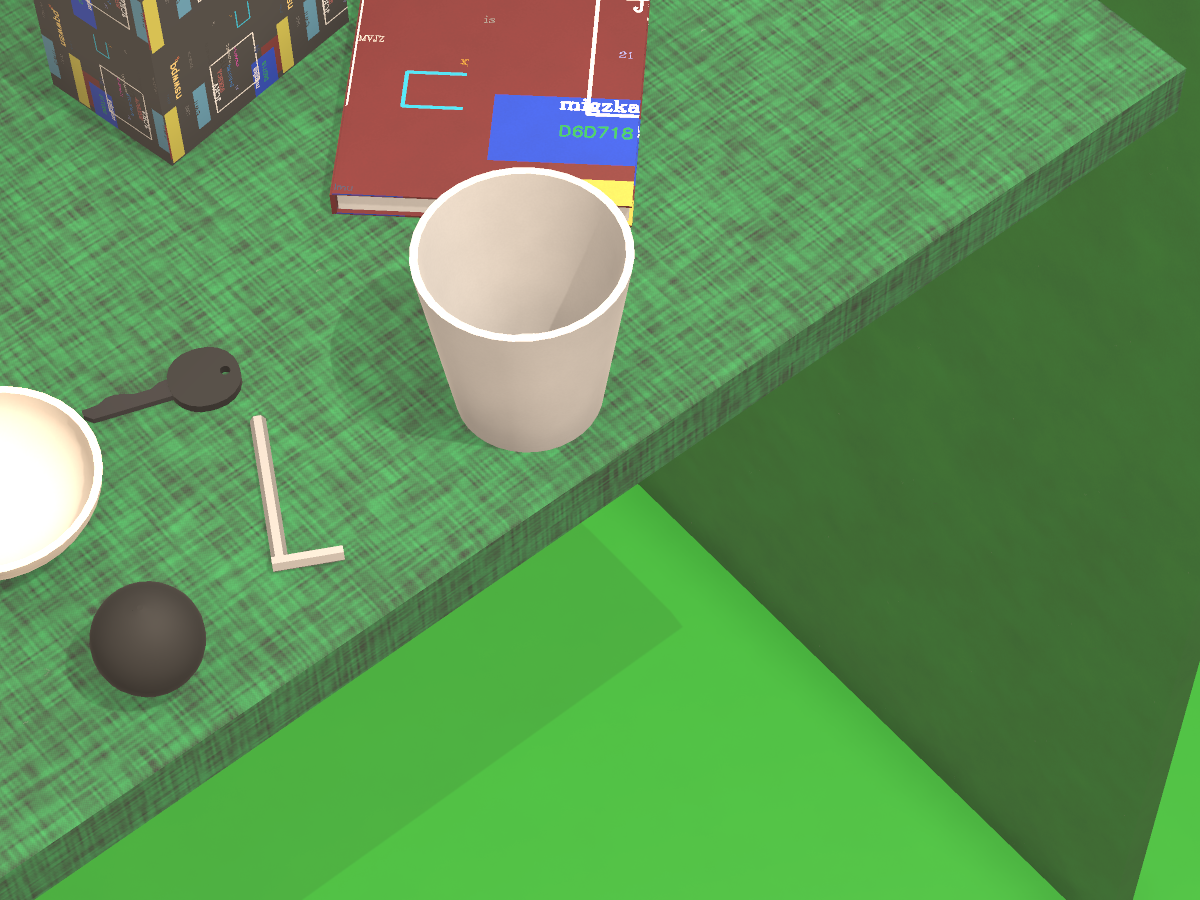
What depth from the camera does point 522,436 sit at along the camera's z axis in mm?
1093

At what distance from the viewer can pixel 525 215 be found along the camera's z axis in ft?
3.576

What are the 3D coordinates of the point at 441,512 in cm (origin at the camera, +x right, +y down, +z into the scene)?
(-5.7, 2.3, 108.9)

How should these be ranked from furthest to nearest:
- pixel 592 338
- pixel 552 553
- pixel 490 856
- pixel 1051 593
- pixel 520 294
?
pixel 552 553
pixel 490 856
pixel 1051 593
pixel 520 294
pixel 592 338

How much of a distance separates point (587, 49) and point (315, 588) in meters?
0.267

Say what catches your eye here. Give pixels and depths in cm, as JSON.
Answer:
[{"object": "ball", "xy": [147, 639], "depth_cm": 101.6}, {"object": "cup", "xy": [524, 284], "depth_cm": 111.4}]

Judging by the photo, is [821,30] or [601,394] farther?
[821,30]

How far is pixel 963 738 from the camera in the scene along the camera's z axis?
1.970m

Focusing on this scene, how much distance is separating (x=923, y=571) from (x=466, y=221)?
85.3 cm

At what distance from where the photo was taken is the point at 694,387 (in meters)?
1.121

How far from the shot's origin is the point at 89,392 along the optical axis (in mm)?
1123

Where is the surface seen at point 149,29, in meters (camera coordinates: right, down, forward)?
(-0.169, -0.157, 1.126)

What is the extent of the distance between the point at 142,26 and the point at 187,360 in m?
0.126

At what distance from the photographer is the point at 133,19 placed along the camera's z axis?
3.694ft

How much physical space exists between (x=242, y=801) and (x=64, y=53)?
0.931 meters

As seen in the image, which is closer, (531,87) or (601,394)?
(601,394)

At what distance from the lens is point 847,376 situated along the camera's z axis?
5.973 ft

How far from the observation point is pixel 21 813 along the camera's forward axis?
1019mm
